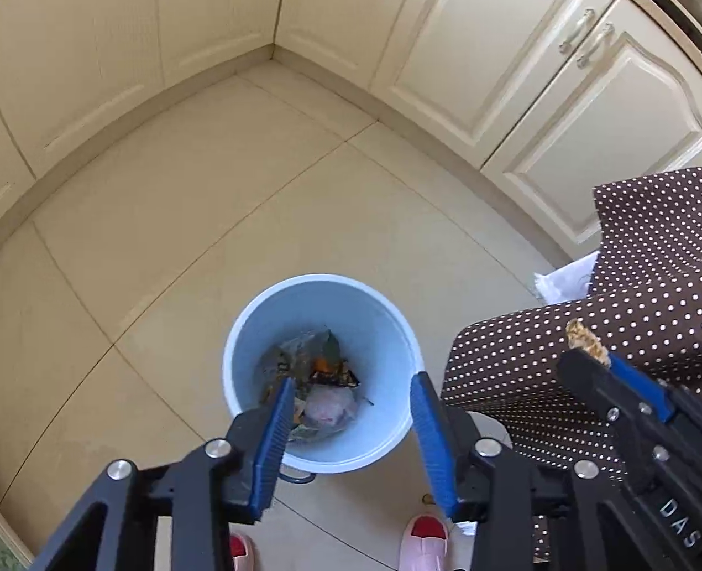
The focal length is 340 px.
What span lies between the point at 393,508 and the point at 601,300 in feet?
1.78

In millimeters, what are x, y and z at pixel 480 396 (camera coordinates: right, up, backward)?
(150, -127, -360)

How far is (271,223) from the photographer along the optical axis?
742 millimetres

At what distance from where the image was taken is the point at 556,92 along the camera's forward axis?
0.58m

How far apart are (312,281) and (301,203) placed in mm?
410

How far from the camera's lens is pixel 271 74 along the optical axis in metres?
0.97

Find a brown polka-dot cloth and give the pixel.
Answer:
[679, 287]

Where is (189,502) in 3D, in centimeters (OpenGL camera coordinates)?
(-3.5, -4.6, -5.7)

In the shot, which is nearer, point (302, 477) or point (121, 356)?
point (302, 477)

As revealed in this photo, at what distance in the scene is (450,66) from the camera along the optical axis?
70.9cm

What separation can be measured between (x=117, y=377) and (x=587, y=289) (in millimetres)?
798

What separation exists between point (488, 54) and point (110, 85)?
907 millimetres

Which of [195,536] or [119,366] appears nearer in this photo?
[195,536]

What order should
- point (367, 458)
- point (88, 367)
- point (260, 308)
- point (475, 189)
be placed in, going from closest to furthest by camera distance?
point (367, 458) → point (260, 308) → point (88, 367) → point (475, 189)

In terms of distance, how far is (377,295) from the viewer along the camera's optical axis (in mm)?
435

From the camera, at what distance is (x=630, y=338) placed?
203 millimetres

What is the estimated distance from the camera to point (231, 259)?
68.2 cm

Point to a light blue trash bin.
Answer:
[259, 326]

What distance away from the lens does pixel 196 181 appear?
2.413ft
